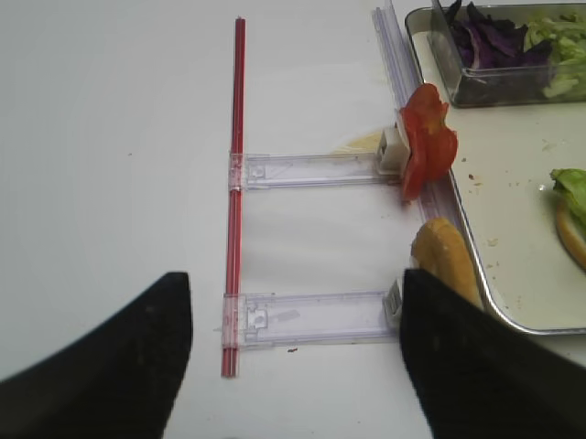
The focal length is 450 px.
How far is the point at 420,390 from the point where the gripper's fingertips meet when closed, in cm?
3.7

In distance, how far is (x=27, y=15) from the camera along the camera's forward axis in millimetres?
538

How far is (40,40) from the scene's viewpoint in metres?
0.511

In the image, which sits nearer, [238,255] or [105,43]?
[238,255]

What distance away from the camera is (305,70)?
482 millimetres

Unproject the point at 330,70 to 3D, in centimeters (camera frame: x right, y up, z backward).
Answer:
(4.0, 13.7, -48.2)

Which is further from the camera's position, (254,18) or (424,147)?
(254,18)

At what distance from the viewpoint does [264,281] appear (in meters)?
0.349

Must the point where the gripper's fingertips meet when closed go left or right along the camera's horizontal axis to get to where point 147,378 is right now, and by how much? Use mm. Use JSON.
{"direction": "left", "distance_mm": 30}

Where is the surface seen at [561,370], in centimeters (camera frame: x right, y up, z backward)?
(4.1, -2.7, -7.0)

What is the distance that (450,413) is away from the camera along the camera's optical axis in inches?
3.50

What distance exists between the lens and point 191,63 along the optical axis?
489mm

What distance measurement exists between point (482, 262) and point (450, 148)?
93mm

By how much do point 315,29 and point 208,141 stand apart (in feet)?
0.653

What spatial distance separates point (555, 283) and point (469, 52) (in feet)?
0.799

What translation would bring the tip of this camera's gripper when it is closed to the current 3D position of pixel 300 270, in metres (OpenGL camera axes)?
(0.004, -0.029, -0.232)

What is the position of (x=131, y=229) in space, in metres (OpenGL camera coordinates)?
(-0.135, -0.026, -0.375)

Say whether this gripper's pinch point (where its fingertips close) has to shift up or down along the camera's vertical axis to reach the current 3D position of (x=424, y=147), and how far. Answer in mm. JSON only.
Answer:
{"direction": "up", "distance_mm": 68}

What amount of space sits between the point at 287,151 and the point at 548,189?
0.232m

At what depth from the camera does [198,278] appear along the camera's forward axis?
0.350m

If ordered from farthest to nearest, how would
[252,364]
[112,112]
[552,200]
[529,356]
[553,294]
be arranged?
[112,112] → [552,200] → [553,294] → [252,364] → [529,356]

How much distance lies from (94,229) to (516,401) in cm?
36.9

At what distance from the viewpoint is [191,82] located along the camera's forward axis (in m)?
0.473

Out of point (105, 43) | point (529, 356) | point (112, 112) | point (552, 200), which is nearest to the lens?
point (529, 356)

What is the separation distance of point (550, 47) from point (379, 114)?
0.189 metres

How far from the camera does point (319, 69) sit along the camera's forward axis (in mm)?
483

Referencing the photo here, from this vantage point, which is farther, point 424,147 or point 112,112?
point 112,112
